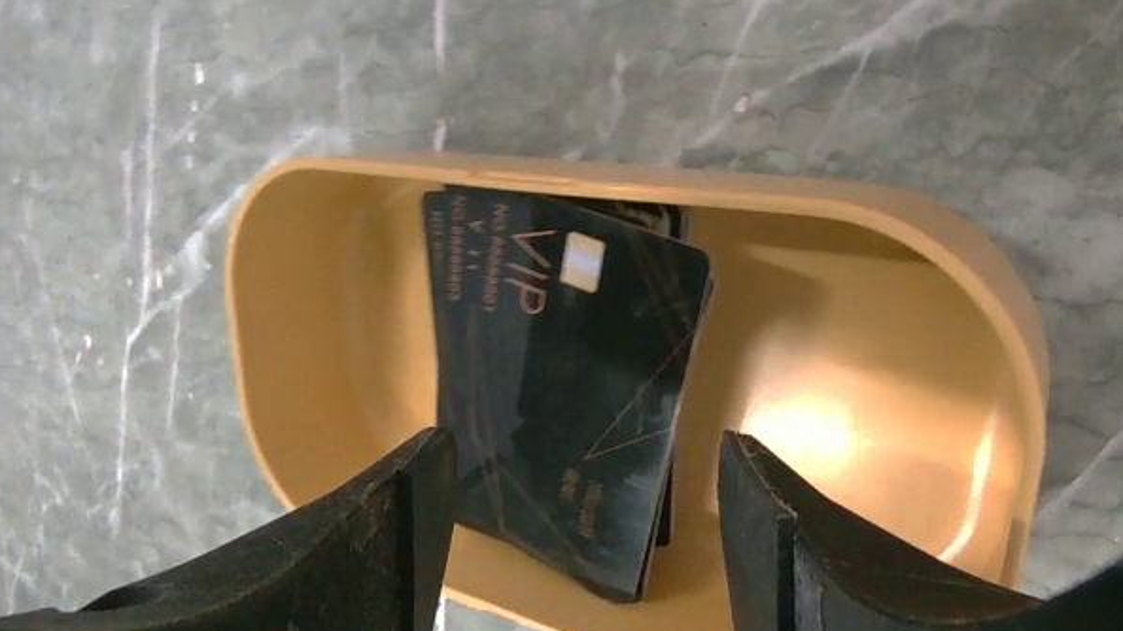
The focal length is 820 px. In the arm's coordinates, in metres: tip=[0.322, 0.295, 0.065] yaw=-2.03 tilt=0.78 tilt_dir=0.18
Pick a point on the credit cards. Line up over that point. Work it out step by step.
Credit cards: pixel (556, 337)
Where the gripper would land: (653, 414)
Offset right in the image ≈ -0.022 m
Offset up in the image ≈ 0.014 m
Image right, in the arm's axes = (cos(yaw), sin(yaw)) = (cos(-2.03), sin(-2.03)) = (-0.443, -0.896)
Image up, in the arm's axes = (-sin(yaw), cos(yaw)) = (0.896, -0.443)
Move = offset right × image right + offset up × image up = -0.022 × (-0.443, -0.896) + 0.014 × (0.896, -0.443) = (0.022, 0.014) m
Goal = tip + move = (0.322, 0.295) + (0.022, 0.014) = (0.344, 0.309) m
Distance to move = √(0.022² + 0.014²) = 0.026 m
Lined up already (within 0.02 m)? 0.026 ≥ 0.02, so no
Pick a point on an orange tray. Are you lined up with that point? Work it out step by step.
Orange tray: pixel (254, 280)
Where the gripper would land: (653, 414)
Offset right in the image ≈ -0.112 m
Offset up in the image ≈ 0.019 m
Image right, in the arm's axes = (cos(yaw), sin(yaw)) = (cos(-2.03), sin(-2.03)) = (-0.443, -0.896)
Image up, in the arm's axes = (-sin(yaw), cos(yaw)) = (0.896, -0.443)
Move = offset right × image right + offset up × image up = -0.112 × (-0.443, -0.896) + 0.019 × (0.896, -0.443) = (0.067, 0.092) m
Goal = tip + move = (0.322, 0.295) + (0.067, 0.092) = (0.389, 0.387) m
Distance to move = √(0.067² + 0.092²) = 0.114 m
Lined up (within 0.02 m)? 0.114 ≥ 0.02, so no
